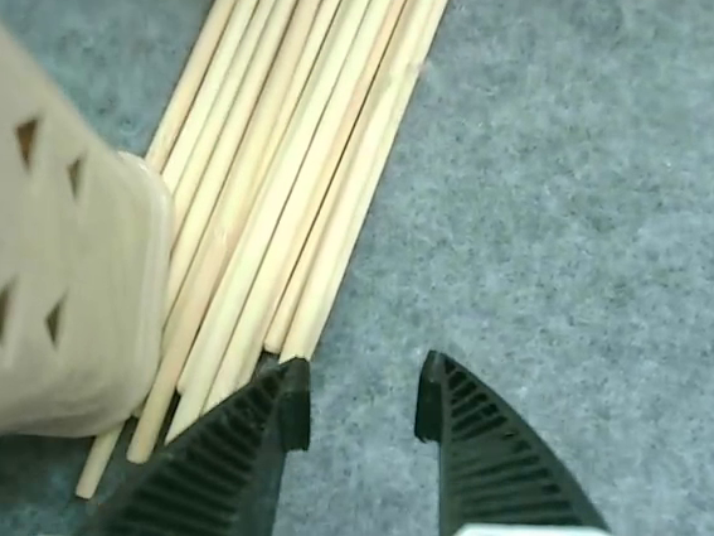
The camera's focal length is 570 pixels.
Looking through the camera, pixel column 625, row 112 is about 179 mm away.
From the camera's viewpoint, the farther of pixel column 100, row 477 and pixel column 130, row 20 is pixel column 130, row 20.
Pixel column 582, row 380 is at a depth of 160 mm.
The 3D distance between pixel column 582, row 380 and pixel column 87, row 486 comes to 135 mm.
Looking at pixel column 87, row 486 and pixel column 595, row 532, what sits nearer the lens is pixel column 595, row 532.
